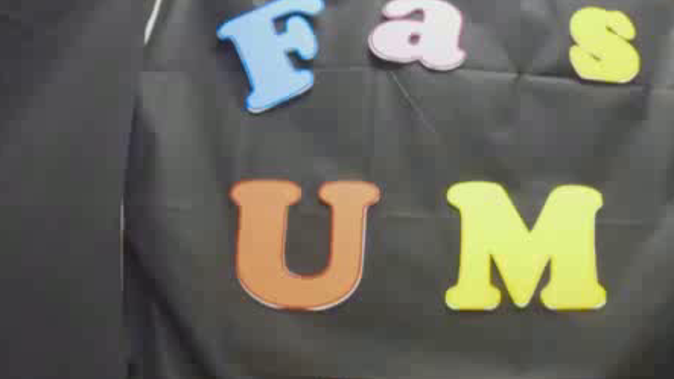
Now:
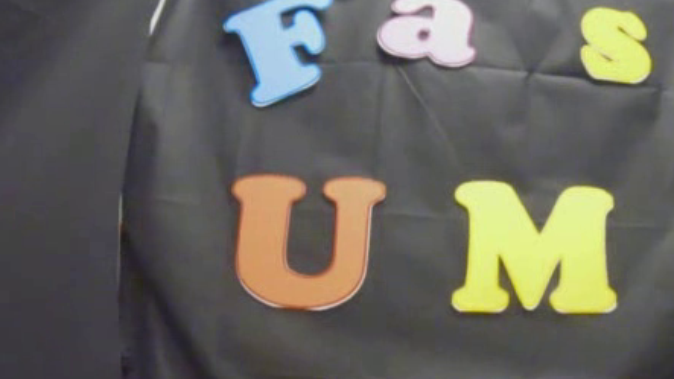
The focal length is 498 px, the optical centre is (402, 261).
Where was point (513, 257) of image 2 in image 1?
[504, 256]
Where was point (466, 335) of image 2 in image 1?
[460, 332]
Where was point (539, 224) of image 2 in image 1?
[529, 223]
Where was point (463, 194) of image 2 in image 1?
[455, 195]
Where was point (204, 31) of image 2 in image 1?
[199, 37]
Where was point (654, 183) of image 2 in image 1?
[644, 181]
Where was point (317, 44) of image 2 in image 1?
[309, 50]
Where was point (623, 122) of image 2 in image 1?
[612, 121]
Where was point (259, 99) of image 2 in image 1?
[254, 105]
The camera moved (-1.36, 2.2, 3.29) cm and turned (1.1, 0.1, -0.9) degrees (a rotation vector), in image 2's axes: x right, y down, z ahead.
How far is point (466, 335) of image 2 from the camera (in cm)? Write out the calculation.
In image 1: (460, 332)
Lens distortion: too large to triangulate
Depth by eye ≈ 102.7 cm
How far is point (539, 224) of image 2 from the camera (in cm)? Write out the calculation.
In image 1: (529, 223)
Lens distortion: too large to triangulate
Depth by eye ≈ 103.9 cm
